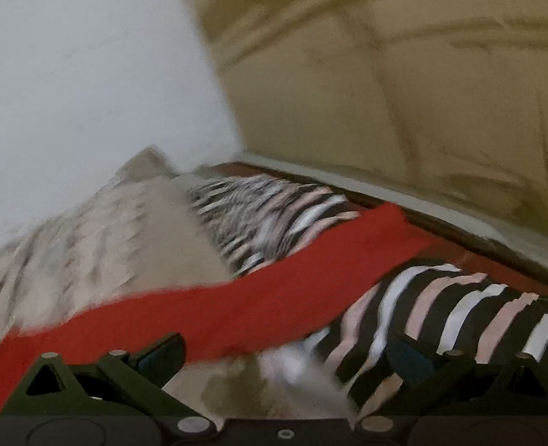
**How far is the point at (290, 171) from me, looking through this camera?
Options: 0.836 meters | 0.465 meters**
0.836 meters

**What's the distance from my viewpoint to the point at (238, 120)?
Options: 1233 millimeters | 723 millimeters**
1233 millimeters

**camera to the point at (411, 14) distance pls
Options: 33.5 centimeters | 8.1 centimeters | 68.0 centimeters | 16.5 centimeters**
33.5 centimeters

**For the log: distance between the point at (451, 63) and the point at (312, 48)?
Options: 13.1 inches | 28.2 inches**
13.1 inches

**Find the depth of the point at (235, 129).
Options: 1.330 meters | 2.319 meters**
1.330 meters

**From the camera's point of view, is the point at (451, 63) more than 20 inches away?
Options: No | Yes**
No

